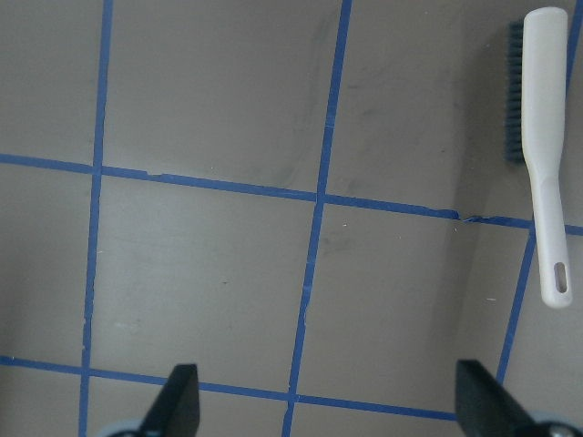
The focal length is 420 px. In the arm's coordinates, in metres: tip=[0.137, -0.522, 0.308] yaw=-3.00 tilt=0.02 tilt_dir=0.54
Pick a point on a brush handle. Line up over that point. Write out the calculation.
Brush handle: pixel (545, 23)
Spot straight below the gripper: (310, 242)
Error right in the picture ≈ 0.214 m
Error up in the picture ≈ 0.210 m
Picture right, in the arm's axes = (cos(yaw), sin(yaw)) = (cos(-3.00), sin(-3.00)) = (-0.990, -0.141)
Picture up, in the arm's axes = (-sin(yaw), cos(yaw)) = (0.141, -0.990)
Move = error right × picture right + error up × picture up = 0.214 × (-0.990, -0.141) + 0.210 × (0.141, -0.990) = (-0.182, -0.238) m
New position = tip + move = (0.137, -0.522) + (-0.182, -0.238) = (-0.045, -0.760) m
Length of the move = √((-0.182)² + (-0.238)²) = 0.300 m
Lined up to begin with (within 0.02 m)? 0.300 ≥ 0.02, so no
